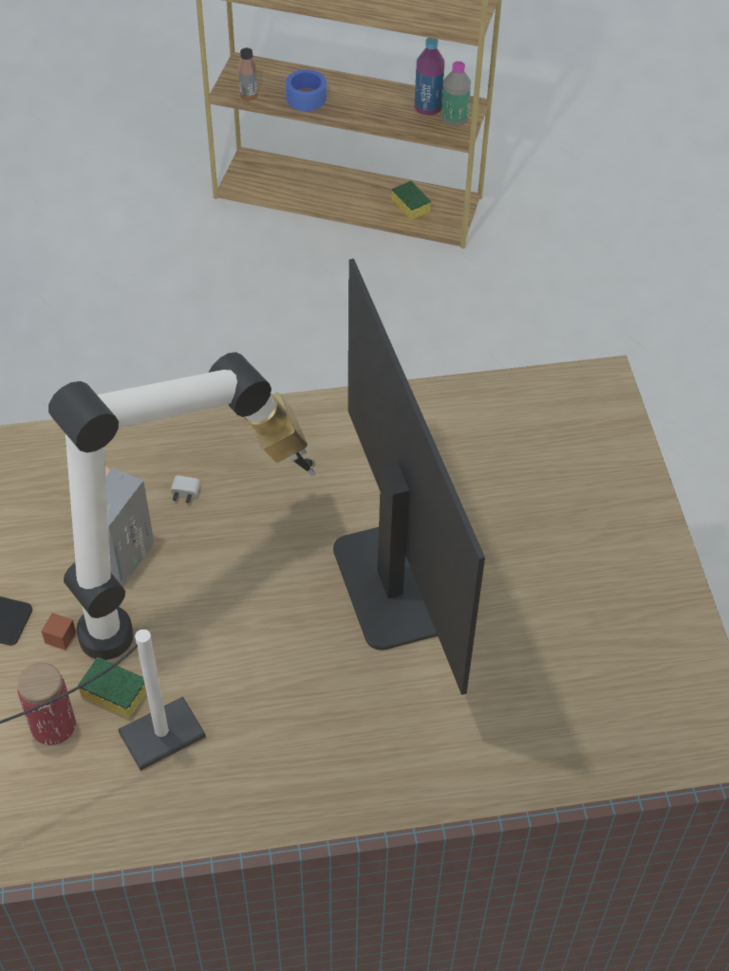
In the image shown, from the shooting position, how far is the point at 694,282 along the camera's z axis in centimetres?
382.7

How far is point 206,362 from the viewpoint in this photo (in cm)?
363.8

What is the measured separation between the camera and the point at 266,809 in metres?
2.14

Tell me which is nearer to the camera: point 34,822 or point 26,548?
point 34,822

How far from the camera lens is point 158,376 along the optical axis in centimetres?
360.8

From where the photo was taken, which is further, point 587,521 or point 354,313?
point 587,521

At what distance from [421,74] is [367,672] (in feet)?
6.09

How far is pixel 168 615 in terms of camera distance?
2.33m

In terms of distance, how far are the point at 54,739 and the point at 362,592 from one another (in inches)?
20.43

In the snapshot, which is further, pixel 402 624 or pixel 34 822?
pixel 402 624

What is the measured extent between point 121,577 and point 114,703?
0.23 m

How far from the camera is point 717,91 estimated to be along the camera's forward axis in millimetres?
4295

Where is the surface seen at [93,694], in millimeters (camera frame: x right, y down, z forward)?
(-399, 308, 2215)

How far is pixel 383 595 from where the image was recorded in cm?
234.9

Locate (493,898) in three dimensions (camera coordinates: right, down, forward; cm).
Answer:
(16.7, 53.7, 195.2)

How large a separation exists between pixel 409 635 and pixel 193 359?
1520 millimetres

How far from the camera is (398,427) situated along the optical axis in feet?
6.95
